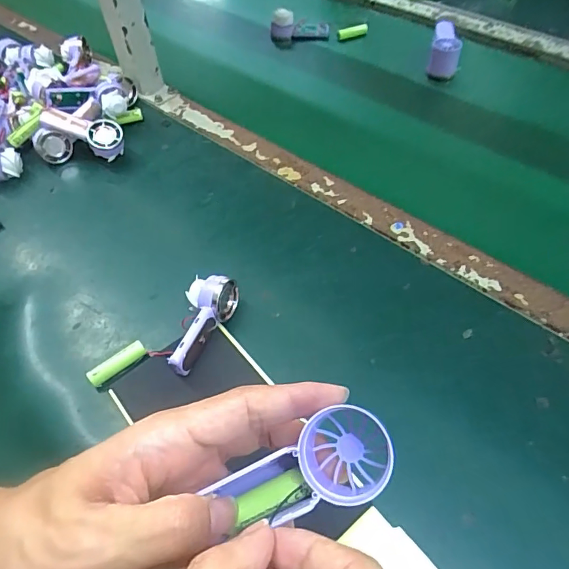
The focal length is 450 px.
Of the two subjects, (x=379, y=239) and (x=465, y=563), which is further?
(x=379, y=239)

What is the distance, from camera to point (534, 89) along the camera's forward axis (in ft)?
2.126

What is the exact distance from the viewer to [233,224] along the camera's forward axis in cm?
48.8

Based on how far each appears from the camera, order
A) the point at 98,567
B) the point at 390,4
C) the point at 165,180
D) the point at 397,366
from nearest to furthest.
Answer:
the point at 98,567 → the point at 397,366 → the point at 165,180 → the point at 390,4

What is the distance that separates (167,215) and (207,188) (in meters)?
0.059

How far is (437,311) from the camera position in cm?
41.2

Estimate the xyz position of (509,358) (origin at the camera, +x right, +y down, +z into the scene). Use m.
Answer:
(0.191, 0.063, 0.383)

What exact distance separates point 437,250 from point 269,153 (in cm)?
24.0

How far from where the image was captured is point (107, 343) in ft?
1.318

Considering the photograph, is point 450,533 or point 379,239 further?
point 379,239

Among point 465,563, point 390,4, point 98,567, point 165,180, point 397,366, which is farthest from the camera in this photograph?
point 390,4

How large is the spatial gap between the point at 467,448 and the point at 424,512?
0.060 m

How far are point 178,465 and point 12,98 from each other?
0.606m

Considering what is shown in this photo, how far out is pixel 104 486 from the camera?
18.7 cm

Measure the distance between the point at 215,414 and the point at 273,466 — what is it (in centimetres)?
4.5

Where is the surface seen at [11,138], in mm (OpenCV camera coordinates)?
(-339, -181, 561)

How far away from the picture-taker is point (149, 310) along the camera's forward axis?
1.390ft

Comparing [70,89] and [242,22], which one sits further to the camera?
[242,22]

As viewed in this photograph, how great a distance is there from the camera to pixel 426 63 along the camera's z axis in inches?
25.63

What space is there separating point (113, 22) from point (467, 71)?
1.650 ft

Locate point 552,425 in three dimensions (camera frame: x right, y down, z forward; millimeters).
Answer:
(207, 109, 350)

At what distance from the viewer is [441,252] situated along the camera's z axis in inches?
17.79

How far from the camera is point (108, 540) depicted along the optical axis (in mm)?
168
